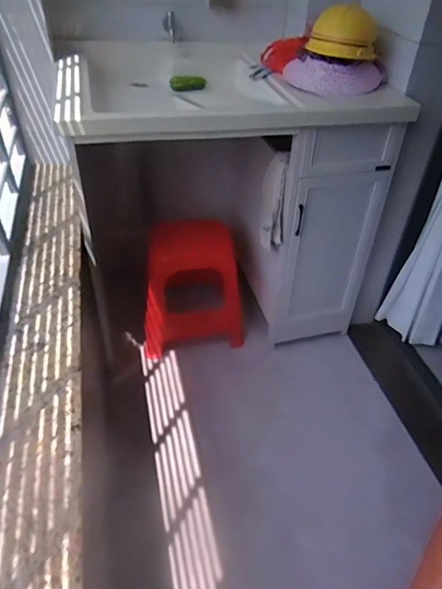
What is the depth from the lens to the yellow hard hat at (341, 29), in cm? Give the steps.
Edges: (309, 33), (378, 33)
Real size across the line of sight ≈ 21.1 cm
Size in pixels = 378 - 309 = 69 px
Focal length ≈ 450 px
Distance = focal length × real size / size in pixels = 450 × 21.1 / 69 = 137.6 cm
